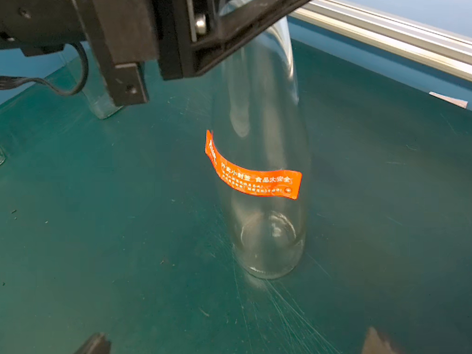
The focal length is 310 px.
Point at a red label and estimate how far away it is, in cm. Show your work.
Pixel: (278, 182)
Edges: (206, 152), (298, 194)
Apparent span = √((298 - 206)² + (194 - 152)²) = 101 px
Physical span ≈ 7.8 cm
Distance from the camera = focal length · physical span / apparent span = 310 · 7.8 / 101 = 23.9 cm
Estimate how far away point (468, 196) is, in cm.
36.7
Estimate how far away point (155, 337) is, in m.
0.309
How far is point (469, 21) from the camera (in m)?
0.391
